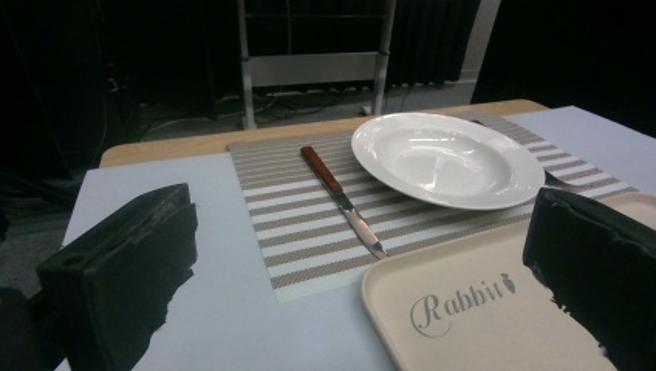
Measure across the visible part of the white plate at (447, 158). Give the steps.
True size ~ 20.8 cm
Opposite edges: (351, 140), (544, 183)
Size in the image = sqrt((544 - 351)**2 + (183 - 140)**2) = 198 px
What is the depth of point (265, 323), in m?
0.236
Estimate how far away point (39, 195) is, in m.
1.109
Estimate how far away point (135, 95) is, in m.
1.809
